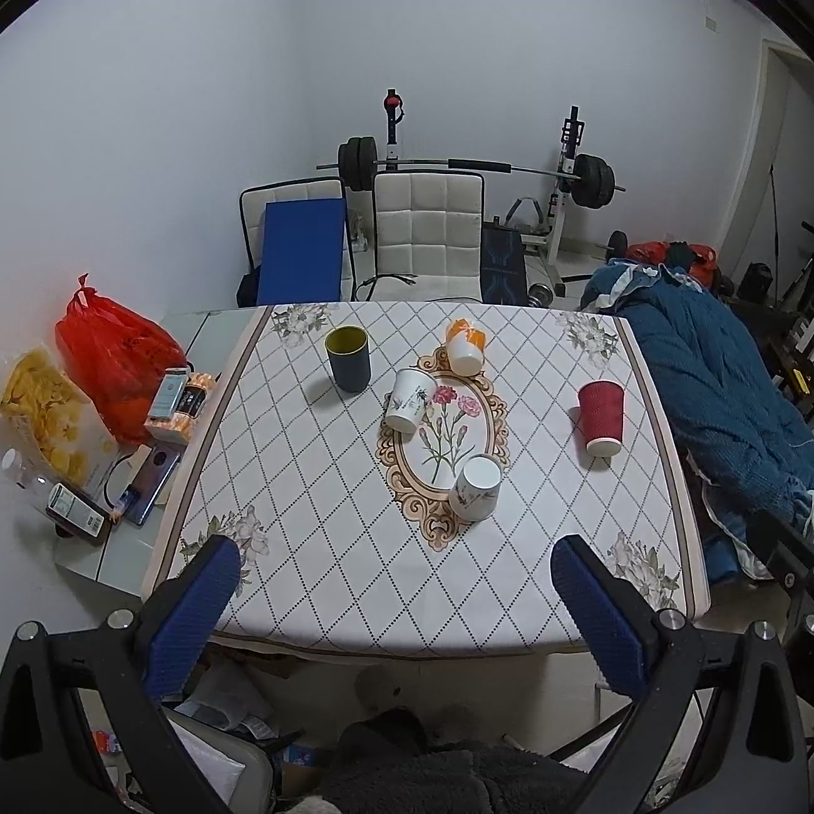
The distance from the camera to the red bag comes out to 578 millimeters.
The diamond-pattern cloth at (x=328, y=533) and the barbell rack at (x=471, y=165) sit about 2009 millimeters from each other.
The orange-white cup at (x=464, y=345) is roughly 76 millimeters across.
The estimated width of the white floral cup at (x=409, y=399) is 63 millimeters.
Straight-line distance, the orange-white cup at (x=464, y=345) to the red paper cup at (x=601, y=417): 273 millimeters.
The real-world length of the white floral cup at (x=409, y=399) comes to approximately 107 millimeters.
